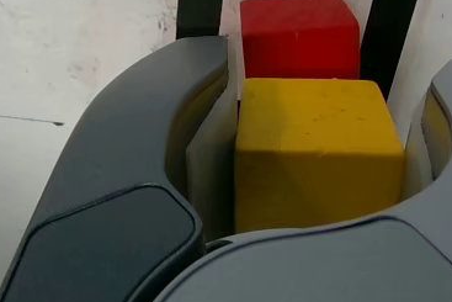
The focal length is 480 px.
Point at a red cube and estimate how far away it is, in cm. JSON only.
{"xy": [297, 36], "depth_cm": 16.1}
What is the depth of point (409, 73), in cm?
21.1
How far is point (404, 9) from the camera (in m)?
0.198
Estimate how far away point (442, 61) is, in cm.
20.8
